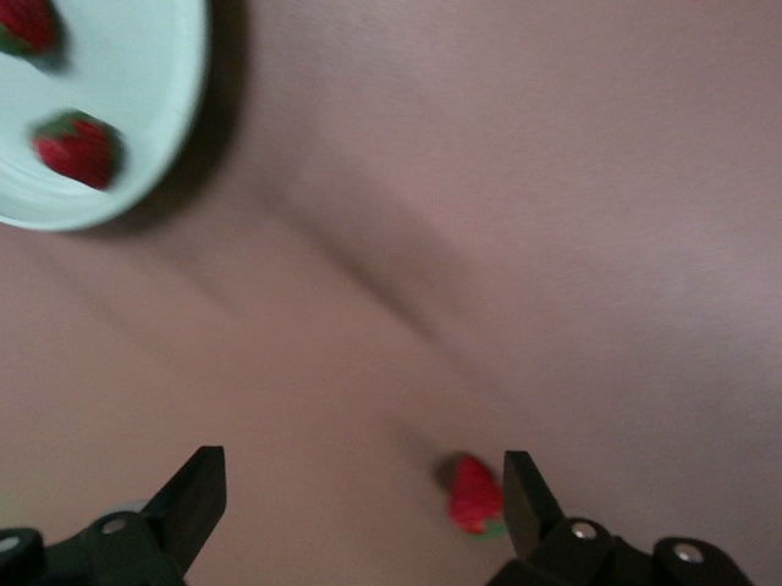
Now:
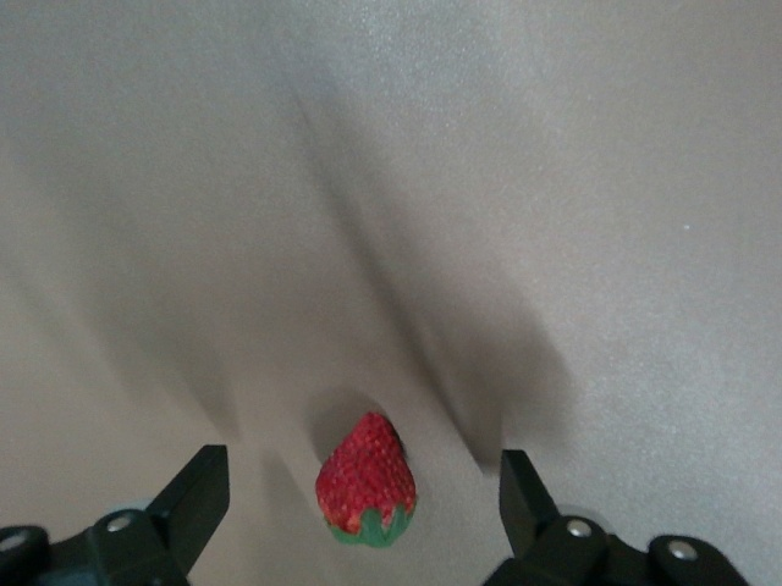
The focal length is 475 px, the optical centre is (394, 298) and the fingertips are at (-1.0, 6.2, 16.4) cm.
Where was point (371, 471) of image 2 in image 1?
[483, 496]
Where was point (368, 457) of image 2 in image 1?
[479, 488]
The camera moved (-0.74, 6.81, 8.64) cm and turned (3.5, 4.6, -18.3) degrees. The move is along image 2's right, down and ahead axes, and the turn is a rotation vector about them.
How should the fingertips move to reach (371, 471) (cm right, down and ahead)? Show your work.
Match in image 1: (483, 496)
Lens distortion: small
With the camera's turn undone = (483, 496) rotated by (-3.5, -4.6, 18.3) degrees = (374, 542)
Disparity in y = 542 - 471 = 71 px
Pixels from centre = 542 - 298 = 244 px
Depth = (focal length × move down - pixels from centre × move ahead) / disparity = (475 × 6.81 - 244 × 8.64) / 71 = (3234.75 - 2108.16) / 71 = 1126.59 / 71 = 15.9 cm
Right of the camera = (x - centre x) × depth / focal length = (371 - 394) × 15.9 / 475 = -0.8 cm
Down from the camera = (y - centre y) × depth / focal length = (471 - 298) × 15.9 / 475 = 5.8 cm
From the fingertips = (right, down, depth) - fingertips = (-0.8, 5.8, 15.9) - (-1.0, 6.2, 16.4) = (0.2, -0.4, -0.5) cm
Between the fingers? yes
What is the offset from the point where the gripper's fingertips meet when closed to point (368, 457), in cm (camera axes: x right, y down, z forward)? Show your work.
Match in image 1: (479, 488)
Lens distortion: small
With the camera's turn undone = (479, 488) rotated by (-3.5, -4.6, 18.3) degrees = (373, 532)
Disparity in y = 532 - 457 = 75 px
Pixels from centre = 532 - 298 = 234 px
Depth = (focal length × move down - pixels from centre × move ahead) / disparity = (475 × 6.81 - 234 × 8.64) / 75 = (3234.75 - 2021.76) / 75 = 1212.99 / 75 = 16.2 cm
Right of the camera = (x - centre x) × depth / focal length = (368 - 394) × 16.2 / 475 = -0.9 cm
Down from the camera = (y - centre y) × depth / focal length = (457 - 298) × 16.2 / 475 = 5.4 cm
From the fingertips = (right, down, depth) - fingertips = (-0.9, 5.4, 16.2) - (-1.0, 6.2, 16.4) = (0.1, -0.8, -0.2) cm
Between the fingers? yes
